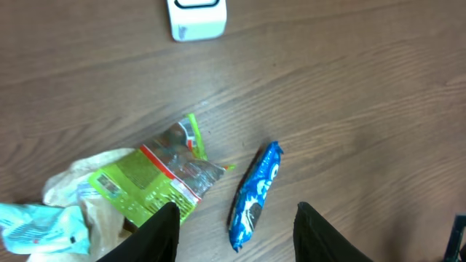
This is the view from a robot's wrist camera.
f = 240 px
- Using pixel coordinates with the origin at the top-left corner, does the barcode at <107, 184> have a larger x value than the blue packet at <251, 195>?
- no
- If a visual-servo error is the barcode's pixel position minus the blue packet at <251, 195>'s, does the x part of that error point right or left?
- left
